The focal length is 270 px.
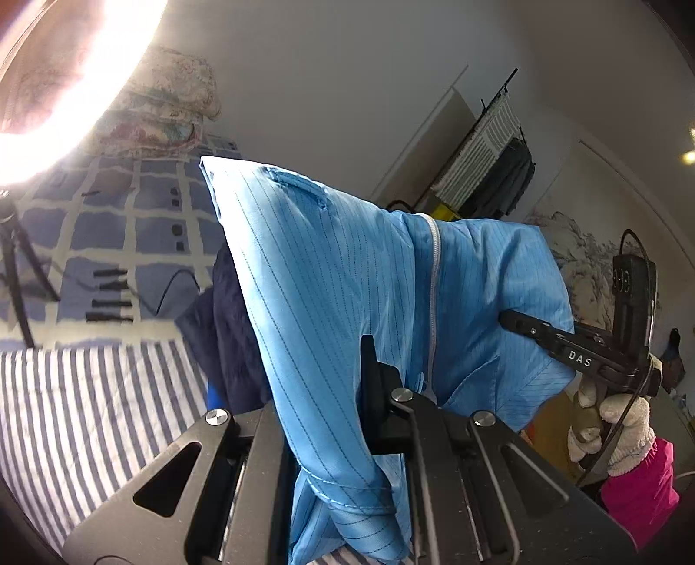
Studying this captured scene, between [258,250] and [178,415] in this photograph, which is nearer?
[258,250]

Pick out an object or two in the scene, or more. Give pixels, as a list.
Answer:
- large light-blue zip-front garment (347, 278)
- checked blue cover (109, 226)
- dark navy garment (226, 339)
- striped bed sheet (87, 412)

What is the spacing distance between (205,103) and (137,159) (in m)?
0.245

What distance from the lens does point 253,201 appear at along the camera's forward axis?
8.6 centimetres

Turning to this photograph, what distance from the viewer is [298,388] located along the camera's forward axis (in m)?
0.066

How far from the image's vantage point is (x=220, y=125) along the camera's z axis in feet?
3.008

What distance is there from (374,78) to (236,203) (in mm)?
1429

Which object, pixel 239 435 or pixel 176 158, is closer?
pixel 239 435

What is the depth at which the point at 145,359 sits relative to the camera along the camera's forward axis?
236mm

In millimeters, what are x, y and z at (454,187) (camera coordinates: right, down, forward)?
(667, -564, 1536)

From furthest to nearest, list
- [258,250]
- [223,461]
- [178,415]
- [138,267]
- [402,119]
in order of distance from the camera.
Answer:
1. [402,119]
2. [138,267]
3. [178,415]
4. [258,250]
5. [223,461]

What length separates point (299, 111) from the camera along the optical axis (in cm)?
107.6

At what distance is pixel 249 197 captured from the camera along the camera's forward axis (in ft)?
0.281

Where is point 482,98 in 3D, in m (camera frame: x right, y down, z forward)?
(0.994, -1.327, 1.477)

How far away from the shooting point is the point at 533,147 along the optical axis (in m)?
1.872

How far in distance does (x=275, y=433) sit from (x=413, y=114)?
5.697 ft

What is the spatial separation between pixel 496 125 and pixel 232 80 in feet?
4.883

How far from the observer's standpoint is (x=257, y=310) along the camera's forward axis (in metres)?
0.071
